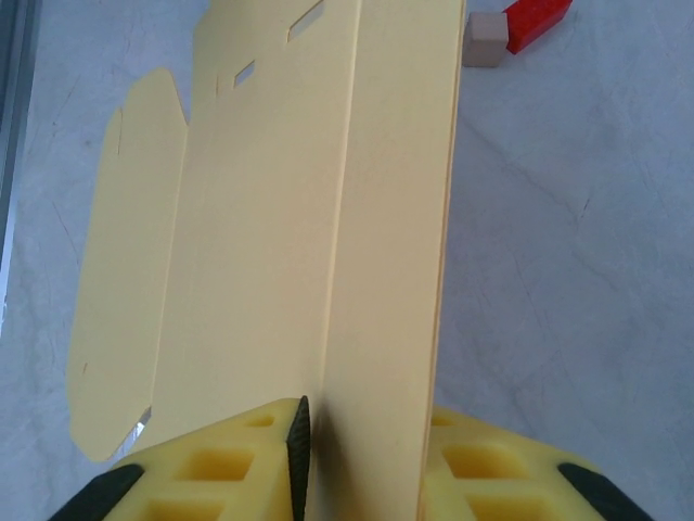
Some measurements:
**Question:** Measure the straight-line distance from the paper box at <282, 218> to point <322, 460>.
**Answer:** 6.3 centimetres

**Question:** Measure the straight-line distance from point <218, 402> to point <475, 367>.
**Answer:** 20.7 centimetres

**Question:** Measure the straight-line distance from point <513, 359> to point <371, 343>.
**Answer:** 25.3 centimetres

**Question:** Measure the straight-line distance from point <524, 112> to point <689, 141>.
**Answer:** 13.2 centimetres

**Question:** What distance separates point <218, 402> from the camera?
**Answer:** 13.7 centimetres

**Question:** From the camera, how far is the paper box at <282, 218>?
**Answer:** 11.8 centimetres

